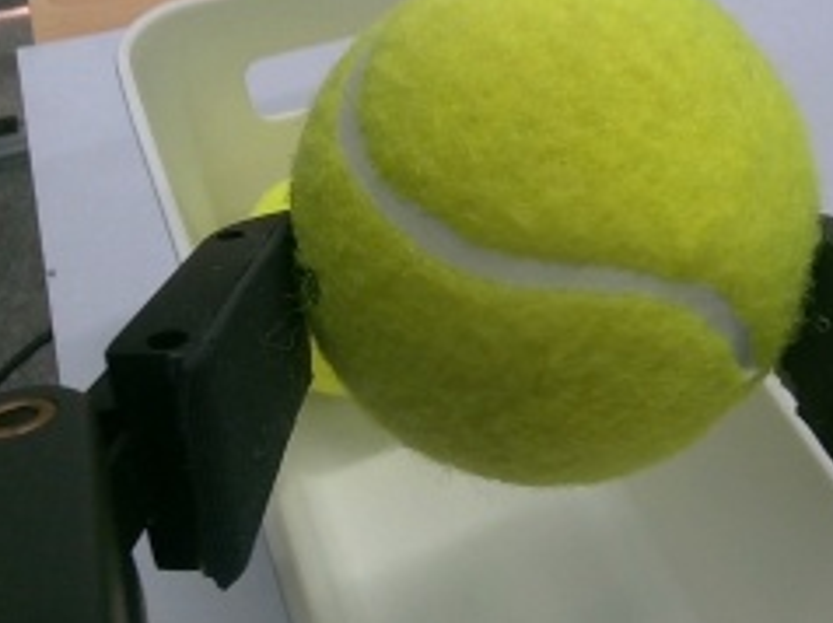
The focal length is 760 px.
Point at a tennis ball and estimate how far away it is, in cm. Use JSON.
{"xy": [554, 180], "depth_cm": 6.5}
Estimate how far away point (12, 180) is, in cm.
115.9
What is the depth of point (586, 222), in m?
0.07
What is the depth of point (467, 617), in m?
0.20
